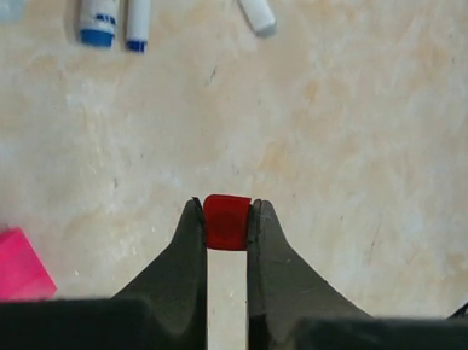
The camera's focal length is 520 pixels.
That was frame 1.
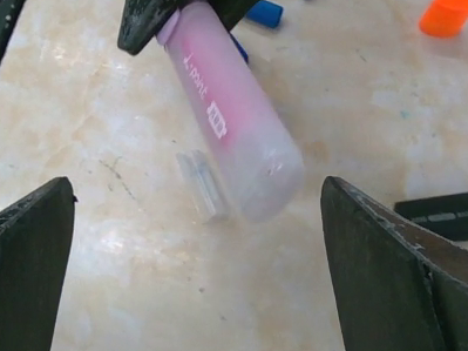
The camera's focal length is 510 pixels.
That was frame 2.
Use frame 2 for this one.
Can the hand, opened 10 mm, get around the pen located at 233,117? no
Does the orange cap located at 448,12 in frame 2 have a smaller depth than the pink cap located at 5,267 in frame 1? no
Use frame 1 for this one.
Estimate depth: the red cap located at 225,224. 127 mm
